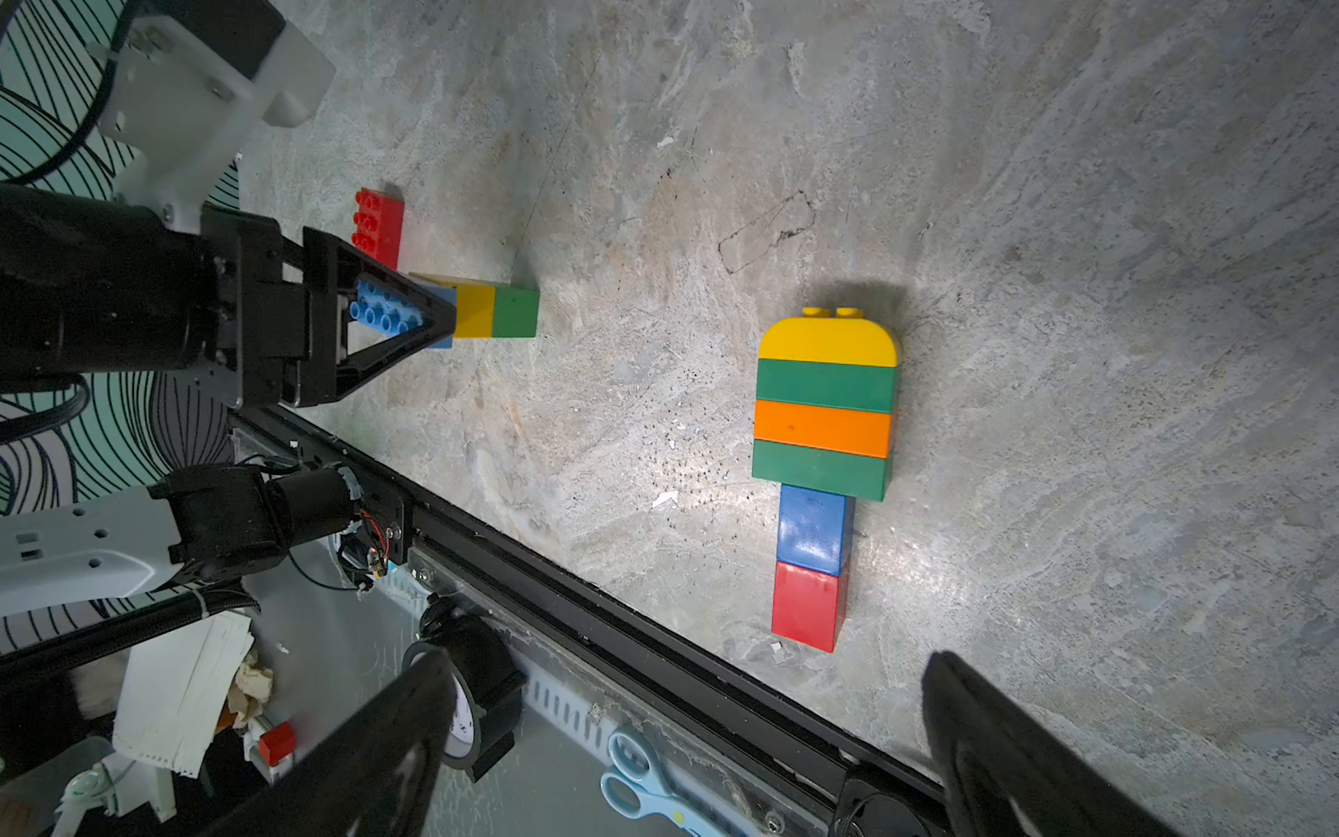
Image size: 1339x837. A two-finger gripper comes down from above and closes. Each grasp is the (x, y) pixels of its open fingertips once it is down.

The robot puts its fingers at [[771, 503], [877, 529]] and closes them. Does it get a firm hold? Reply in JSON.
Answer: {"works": true}

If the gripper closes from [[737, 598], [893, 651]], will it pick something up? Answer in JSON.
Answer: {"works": false, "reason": "off_balance"}

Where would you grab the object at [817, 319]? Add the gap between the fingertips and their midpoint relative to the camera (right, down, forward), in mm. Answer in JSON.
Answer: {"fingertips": [[747, 459], [914, 490]], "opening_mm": 86, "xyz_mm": [75, 29, 249]}

